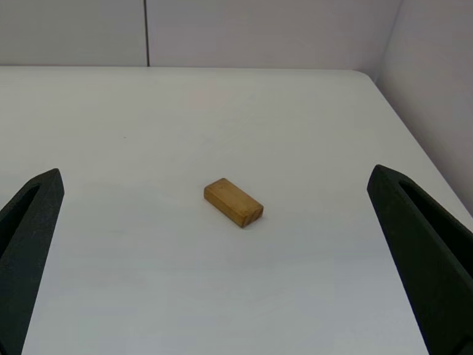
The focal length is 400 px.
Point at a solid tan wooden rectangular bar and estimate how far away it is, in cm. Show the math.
Position in the image: (243, 210)
Edges: (210, 184), (256, 219)
Apparent size = √((256 − 210)² + (219 − 184)²) = 58 px
Physical size ≈ 6.1 cm
Distance from the camera = focal length × physical size / apparent size = 400 × 6.1 / 58 = 42.1 cm
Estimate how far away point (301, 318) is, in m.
0.31
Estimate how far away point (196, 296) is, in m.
0.33
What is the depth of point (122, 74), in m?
0.68
